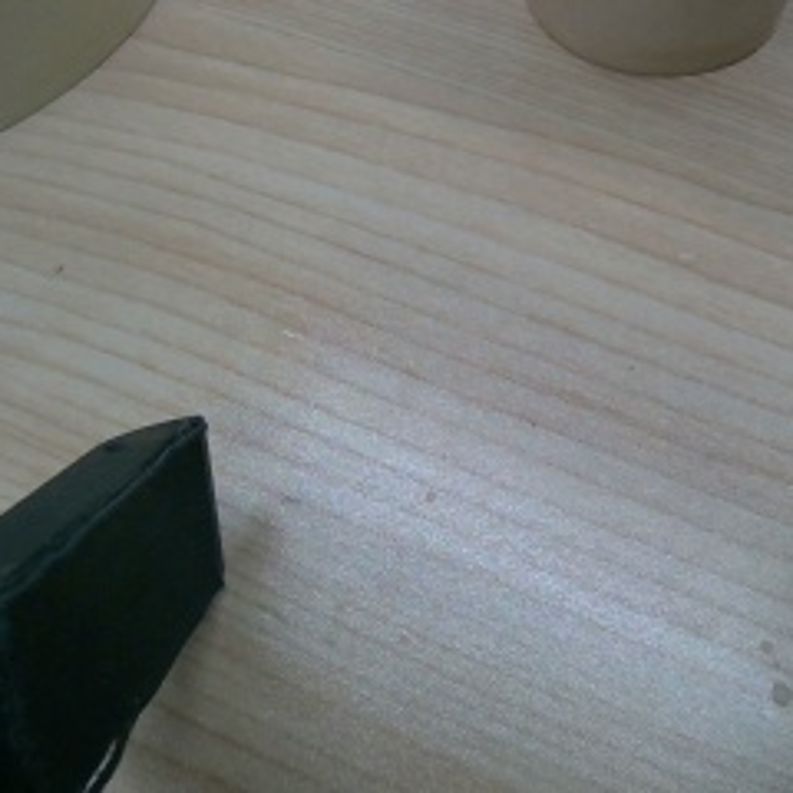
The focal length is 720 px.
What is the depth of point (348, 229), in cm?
12.3
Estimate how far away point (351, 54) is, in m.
0.143
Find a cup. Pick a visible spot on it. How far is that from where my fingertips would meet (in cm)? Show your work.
Where the fingertips would meet: pixel (556, 438), depth ≈ 11.2 cm
Cup: pixel (645, 37), depth ≈ 13.1 cm
Forward = object depth − fingertip depth = 13.1 − 11.2 = 1.9 cm
Right of the fingertips ≈ 1.8 cm
Down from the fingertips ≈ -7.2 cm
Distance = √(forward² + right² + down²) = √(1.9² + 1.8² + (-7.2)²) = 7.7 cm
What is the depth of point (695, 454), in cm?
10.5
